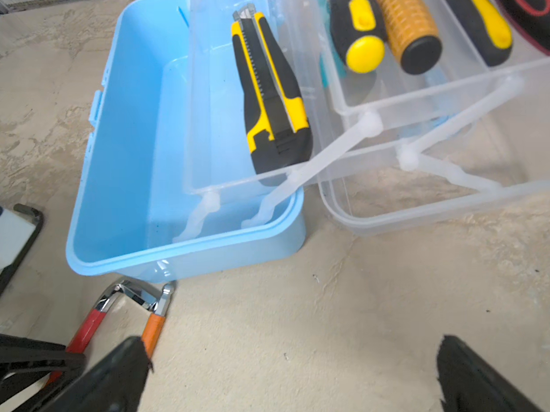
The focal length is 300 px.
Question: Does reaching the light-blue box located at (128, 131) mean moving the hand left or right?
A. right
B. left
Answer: B.

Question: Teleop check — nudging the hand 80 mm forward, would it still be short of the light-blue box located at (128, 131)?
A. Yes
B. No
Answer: A.

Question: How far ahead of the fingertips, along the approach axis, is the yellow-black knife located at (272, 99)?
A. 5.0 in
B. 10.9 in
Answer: A.

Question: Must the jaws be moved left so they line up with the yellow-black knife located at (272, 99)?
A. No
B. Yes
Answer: B.

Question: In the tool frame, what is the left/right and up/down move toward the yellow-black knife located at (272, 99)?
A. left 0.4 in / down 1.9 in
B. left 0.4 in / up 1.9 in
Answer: B.

